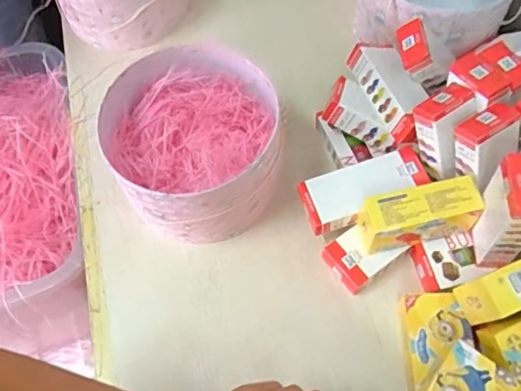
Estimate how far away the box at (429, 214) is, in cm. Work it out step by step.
Endpoints: (358, 228), (483, 200)
True size ≈ 15.2 cm
Apparent size = √((483 − 358)² + (228 − 200)²) = 128 px
Focal length ≈ 510 px
Depth = focal length × true size ÷ apparent size = 510 × 15.2 ÷ 128 = 60.6 cm
